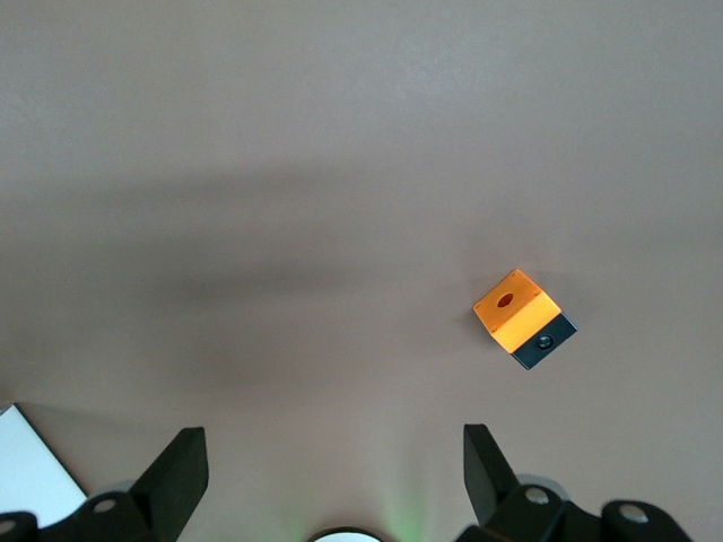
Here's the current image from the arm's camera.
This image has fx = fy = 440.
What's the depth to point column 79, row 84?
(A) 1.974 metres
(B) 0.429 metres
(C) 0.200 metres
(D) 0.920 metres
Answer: B
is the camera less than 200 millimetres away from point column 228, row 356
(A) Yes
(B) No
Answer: B
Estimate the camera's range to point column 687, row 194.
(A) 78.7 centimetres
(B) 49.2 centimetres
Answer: B
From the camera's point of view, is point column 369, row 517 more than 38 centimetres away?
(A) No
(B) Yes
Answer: B
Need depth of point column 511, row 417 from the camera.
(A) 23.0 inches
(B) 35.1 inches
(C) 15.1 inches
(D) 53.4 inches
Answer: A
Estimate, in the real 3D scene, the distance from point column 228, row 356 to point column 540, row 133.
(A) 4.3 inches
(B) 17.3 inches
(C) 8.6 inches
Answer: B
